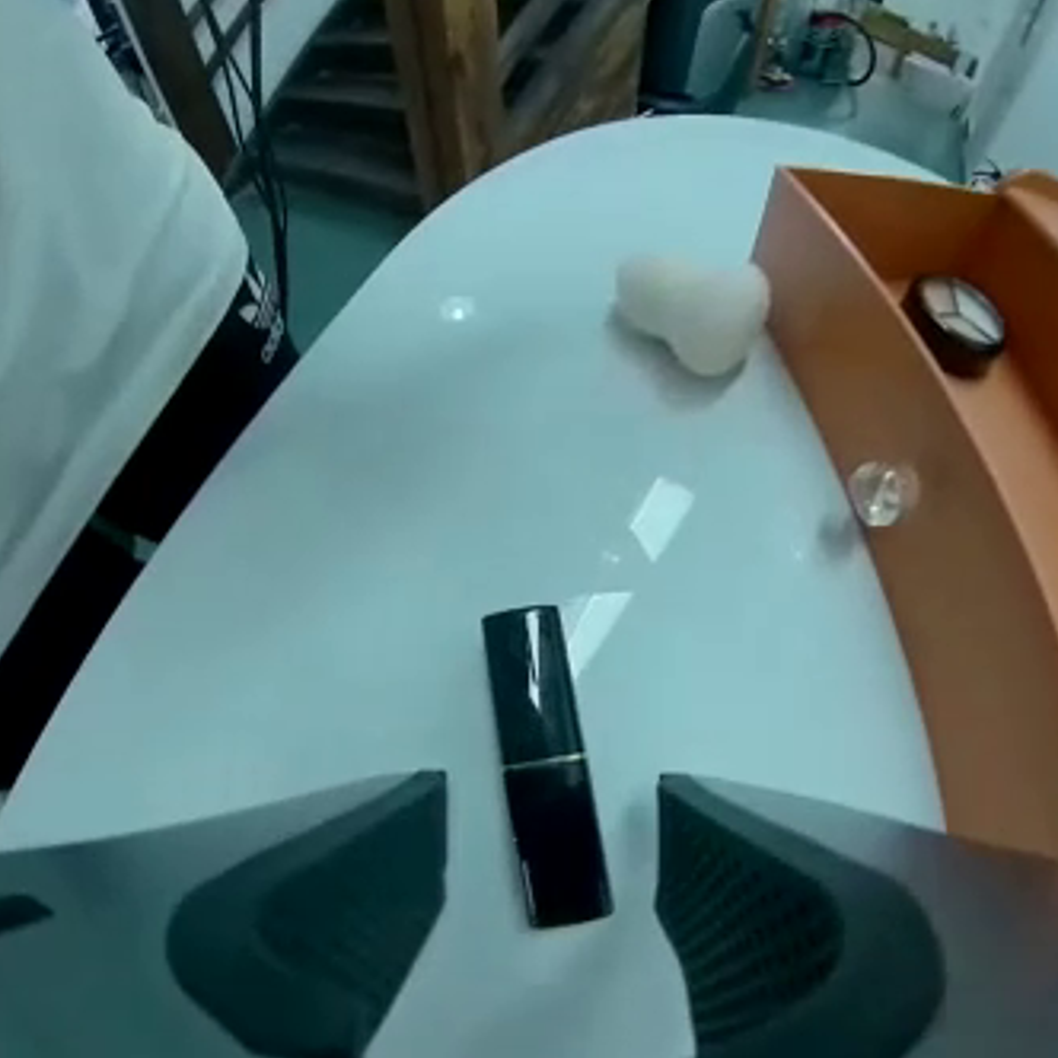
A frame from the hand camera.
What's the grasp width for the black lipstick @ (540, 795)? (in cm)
In reality, the black lipstick @ (540, 795) is 1.9cm wide.

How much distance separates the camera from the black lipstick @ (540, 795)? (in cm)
The black lipstick @ (540, 795) is at a depth of 10.9cm.

